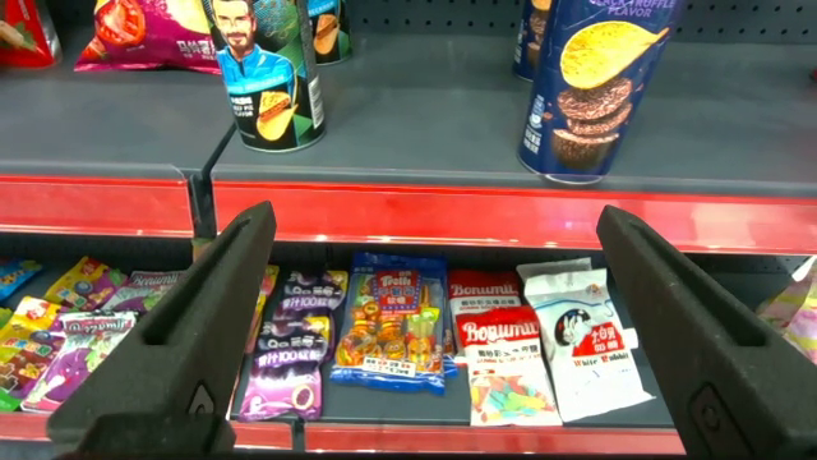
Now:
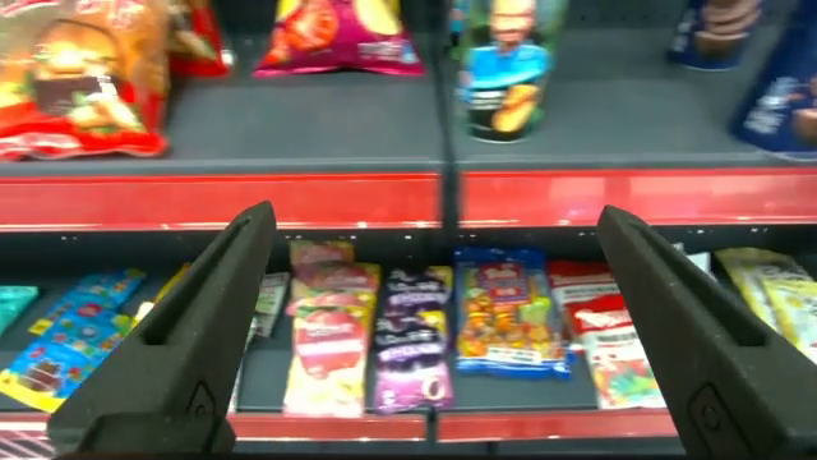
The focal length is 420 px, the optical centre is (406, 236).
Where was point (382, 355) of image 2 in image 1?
[259, 360]
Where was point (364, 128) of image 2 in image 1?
[145, 130]
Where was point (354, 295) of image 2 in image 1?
hidden
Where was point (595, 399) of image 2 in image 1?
[468, 415]
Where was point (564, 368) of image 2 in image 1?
[439, 382]
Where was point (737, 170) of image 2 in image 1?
[495, 190]
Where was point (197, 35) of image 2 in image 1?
[10, 23]
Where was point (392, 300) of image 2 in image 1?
[284, 304]
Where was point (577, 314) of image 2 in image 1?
[463, 327]
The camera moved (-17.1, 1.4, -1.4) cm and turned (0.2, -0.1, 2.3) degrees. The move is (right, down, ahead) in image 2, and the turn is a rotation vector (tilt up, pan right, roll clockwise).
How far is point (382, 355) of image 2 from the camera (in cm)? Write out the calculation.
In image 1: (259, 360)
Lens distortion: small
With the camera's turn undone = (259, 360) rotated by (-0.2, 0.1, -2.3) degrees = (265, 367)
Disparity in x = 265 − 382 = -117 px
Pixels from centre = 265 − 406 = -141 px
Depth = (focal length × move right − pixels from centre × move ahead) / disparity = (420 × (-17.1) − (-141) × (-1.4)) / (-117) = (-7182 − 197.4) / (-117) = -7379.4 / (-117) = 63.1 cm
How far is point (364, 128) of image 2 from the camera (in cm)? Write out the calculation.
In image 1: (145, 130)
Lens distortion: small
With the camera's turn undone = (145, 130) rotated by (-0.2, 0.1, -2.3) degrees = (142, 142)
Disparity in x = 142 − 364 = -222 px
Pixels from centre = 142 − 406 = -264 px
Depth = (focal length × move right − pixels from centre × move ahead) / disparity = (420 × (-17.1) − (-264) × (-1.4)) / (-222) = (-7182 − 369.6) / (-222) = -7551.6 / (-222) = 34.0 cm
